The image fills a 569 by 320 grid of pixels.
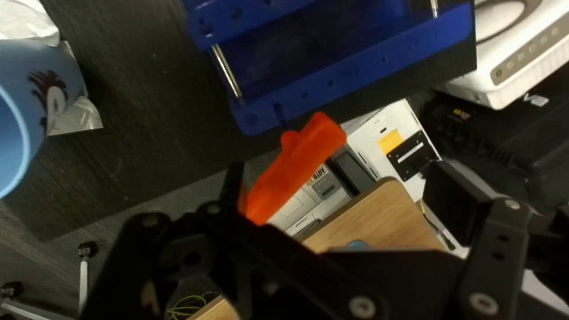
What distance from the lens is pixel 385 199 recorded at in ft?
2.19

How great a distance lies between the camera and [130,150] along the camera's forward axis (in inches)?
13.38

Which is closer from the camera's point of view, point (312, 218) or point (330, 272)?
point (330, 272)

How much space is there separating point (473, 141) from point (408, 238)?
392 millimetres

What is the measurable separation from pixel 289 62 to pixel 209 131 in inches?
4.32

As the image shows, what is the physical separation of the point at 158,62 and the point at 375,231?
55.1 cm

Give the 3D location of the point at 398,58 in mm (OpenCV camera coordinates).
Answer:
(85, -77, 245)

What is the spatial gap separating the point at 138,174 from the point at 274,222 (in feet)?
2.71

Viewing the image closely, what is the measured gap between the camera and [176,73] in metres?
0.32

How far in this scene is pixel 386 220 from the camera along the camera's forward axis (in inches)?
27.13

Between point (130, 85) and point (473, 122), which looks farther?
point (473, 122)

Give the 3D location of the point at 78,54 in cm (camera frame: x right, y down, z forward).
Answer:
(-18.9, -9.8, 29.8)

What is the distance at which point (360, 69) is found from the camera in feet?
0.81

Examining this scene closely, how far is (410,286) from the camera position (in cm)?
8.1

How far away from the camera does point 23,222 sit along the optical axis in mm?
354

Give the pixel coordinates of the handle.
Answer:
(294, 168)

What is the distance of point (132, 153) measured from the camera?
0.34 metres

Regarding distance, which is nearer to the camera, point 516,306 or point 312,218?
point 516,306
